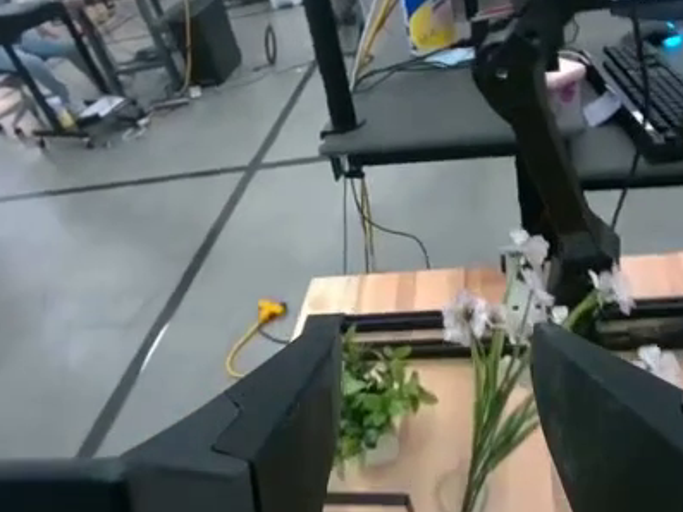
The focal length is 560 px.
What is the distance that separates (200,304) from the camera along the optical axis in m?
2.37

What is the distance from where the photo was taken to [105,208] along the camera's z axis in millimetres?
3264

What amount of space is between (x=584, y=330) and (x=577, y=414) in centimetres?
68.6

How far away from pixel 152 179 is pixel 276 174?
32.10 inches

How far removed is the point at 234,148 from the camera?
11.527 feet

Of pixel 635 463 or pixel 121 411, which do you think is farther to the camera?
pixel 121 411

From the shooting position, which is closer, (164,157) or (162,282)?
(162,282)

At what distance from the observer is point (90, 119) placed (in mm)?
4037

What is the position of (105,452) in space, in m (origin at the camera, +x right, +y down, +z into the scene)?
(-0.760, 0.639, 1.877)

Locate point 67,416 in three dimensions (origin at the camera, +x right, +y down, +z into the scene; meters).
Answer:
(-0.957, 0.566, 2.044)

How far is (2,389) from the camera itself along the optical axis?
2.25 meters

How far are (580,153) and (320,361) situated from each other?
3.265 ft

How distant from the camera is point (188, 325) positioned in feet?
7.49

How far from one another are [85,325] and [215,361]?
28.38 inches

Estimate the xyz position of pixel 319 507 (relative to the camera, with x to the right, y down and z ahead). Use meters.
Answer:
(-0.003, 0.039, 0.088)

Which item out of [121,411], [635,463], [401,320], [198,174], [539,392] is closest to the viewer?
[635,463]

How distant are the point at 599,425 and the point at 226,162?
3.43m

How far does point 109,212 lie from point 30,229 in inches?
18.22

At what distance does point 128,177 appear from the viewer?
3.50 metres

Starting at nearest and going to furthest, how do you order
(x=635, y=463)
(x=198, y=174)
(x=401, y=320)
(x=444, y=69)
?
(x=635, y=463) → (x=401, y=320) → (x=444, y=69) → (x=198, y=174)

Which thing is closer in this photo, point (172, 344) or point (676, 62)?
point (676, 62)

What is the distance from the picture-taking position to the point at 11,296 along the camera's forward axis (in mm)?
2747

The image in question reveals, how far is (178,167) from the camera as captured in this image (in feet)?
11.35
